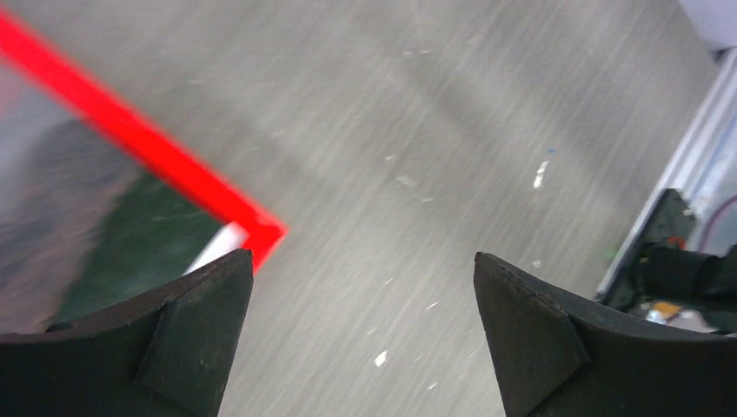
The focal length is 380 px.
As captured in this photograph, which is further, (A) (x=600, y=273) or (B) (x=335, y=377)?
(A) (x=600, y=273)

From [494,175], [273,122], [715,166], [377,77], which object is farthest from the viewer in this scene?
[715,166]

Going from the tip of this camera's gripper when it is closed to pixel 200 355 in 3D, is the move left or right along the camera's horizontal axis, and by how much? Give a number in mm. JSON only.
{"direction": "left", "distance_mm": 43}

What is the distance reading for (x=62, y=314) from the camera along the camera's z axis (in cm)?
22.7

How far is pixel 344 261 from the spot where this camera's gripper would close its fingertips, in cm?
15.0

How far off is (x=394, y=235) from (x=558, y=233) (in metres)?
0.188

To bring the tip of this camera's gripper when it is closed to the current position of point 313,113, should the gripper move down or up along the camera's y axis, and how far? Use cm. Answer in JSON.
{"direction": "up", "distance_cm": 9.0}

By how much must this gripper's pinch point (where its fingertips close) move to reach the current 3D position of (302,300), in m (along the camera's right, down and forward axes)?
(-0.048, 0.050, 0.137)

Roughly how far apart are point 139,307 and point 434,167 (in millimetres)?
266

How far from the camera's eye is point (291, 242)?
10.99 inches

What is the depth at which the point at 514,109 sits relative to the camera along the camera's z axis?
0.347 metres

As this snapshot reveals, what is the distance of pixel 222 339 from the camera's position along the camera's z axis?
11.8 cm

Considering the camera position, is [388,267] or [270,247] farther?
[388,267]

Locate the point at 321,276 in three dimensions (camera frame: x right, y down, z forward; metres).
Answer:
(-0.036, 0.051, 0.290)

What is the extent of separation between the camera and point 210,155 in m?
0.252

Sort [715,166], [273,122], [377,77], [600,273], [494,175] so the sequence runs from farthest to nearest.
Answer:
1. [715,166]
2. [600,273]
3. [494,175]
4. [377,77]
5. [273,122]

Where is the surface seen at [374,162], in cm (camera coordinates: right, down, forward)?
(0.5, -3.8, 29.8)

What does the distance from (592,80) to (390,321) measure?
31.7 cm

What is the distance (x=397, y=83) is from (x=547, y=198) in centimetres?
19.3

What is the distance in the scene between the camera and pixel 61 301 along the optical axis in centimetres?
22.7

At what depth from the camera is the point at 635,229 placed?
42.9 cm

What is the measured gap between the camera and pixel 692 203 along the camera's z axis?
46.7cm

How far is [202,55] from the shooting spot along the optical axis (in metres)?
0.244

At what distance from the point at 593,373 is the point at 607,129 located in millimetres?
408

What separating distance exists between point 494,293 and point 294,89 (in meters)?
0.208

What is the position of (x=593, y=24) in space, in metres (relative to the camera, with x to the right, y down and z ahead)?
(0.227, -0.188, 0.375)

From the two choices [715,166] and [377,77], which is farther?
[715,166]
